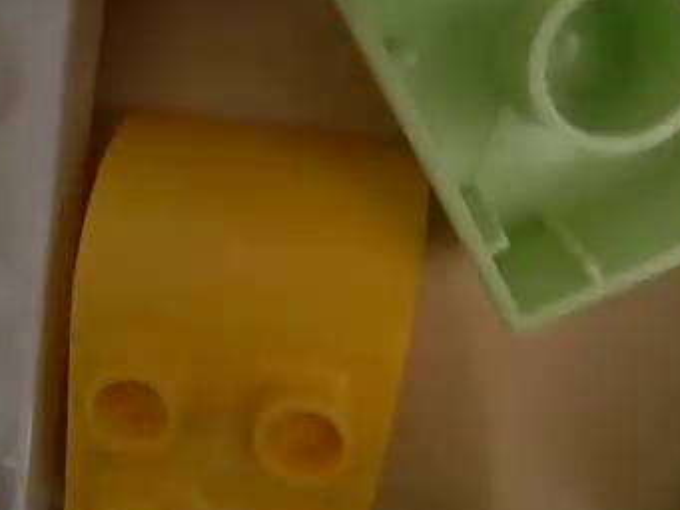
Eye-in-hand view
Looking at this photo, what's the depth of the light green hollow block at (615, 56), in centimeters? Just the number.
Answer:
7.0
Looking at this photo, what's the depth of the yellow curved block at (232, 299), in centimeters? Just the number.
Answer:
7.1
Looking at this photo, what's the depth of the spot at (60, 451), in centimeters? Just the number.
Answer:
8.8
Looking at this photo, what's the depth of the spot at (114, 240), in centimeters? Just the number.
Answer:
7.1
Looking at this photo, what's the depth of the spot at (120, 423), in centimeters? Just the number.
Answer:
7.4
